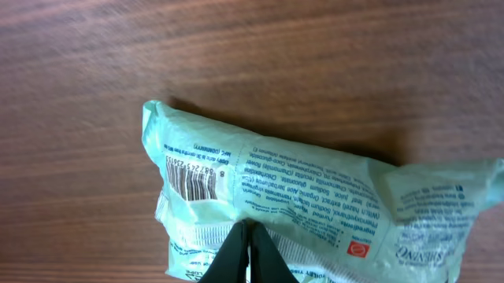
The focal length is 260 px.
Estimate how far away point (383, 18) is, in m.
0.09
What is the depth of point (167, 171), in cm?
9.9
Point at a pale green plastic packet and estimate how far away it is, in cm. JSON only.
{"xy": [316, 196], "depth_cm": 8.8}
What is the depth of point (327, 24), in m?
0.09
